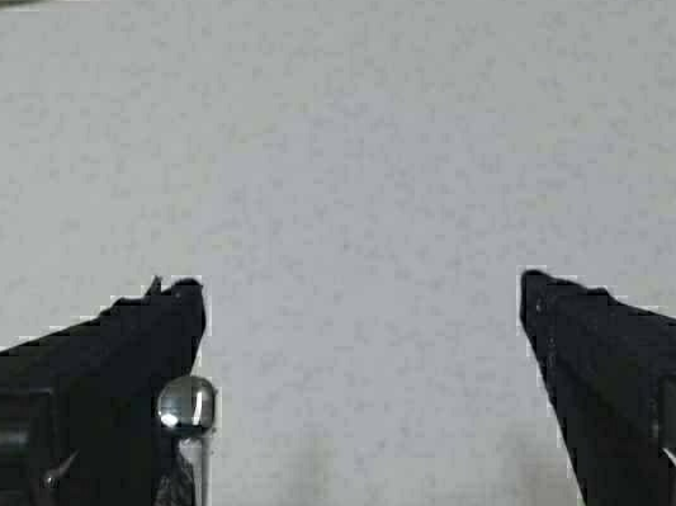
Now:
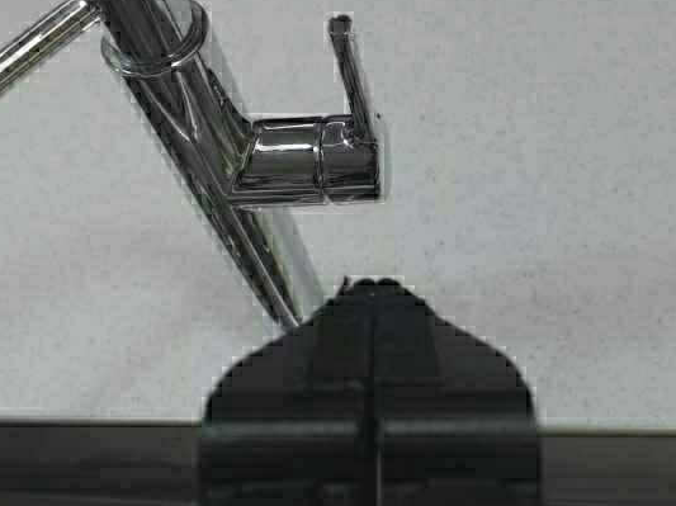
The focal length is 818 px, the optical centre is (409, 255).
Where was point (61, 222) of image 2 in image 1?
out of view
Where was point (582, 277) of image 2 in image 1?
out of view
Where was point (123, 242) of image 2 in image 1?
out of view
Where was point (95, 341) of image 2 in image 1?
out of view
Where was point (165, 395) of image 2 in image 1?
out of view
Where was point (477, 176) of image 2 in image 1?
[292, 430]
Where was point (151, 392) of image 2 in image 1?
out of view
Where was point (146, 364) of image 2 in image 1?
out of view
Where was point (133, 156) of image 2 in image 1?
out of view
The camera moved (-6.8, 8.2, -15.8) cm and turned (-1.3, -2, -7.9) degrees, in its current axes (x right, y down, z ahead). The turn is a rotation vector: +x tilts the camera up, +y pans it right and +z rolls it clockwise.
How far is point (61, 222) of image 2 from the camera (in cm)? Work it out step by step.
Match in image 1: out of view, so can't triangulate
Estimated depth ≈ 41.8 cm
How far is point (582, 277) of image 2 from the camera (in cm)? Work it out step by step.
Match in image 1: out of view, so can't triangulate
Estimated depth ≈ 37.0 cm
